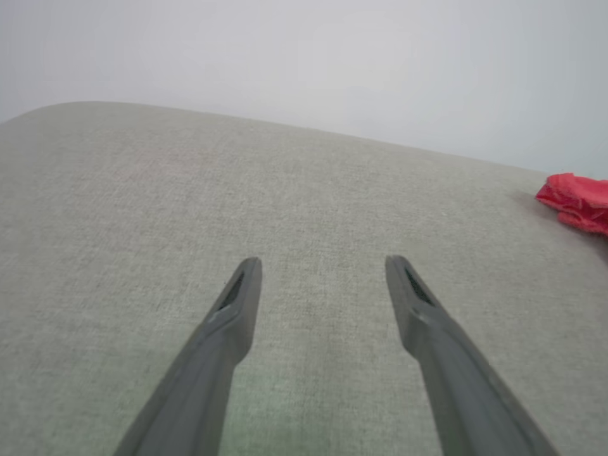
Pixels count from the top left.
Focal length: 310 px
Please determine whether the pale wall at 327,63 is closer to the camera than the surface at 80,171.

nope

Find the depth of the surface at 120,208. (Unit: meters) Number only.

0.227

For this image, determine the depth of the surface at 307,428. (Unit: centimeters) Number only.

13.7

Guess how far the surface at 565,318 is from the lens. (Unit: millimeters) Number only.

189

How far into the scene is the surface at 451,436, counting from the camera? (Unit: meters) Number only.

0.061

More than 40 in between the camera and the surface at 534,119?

nope

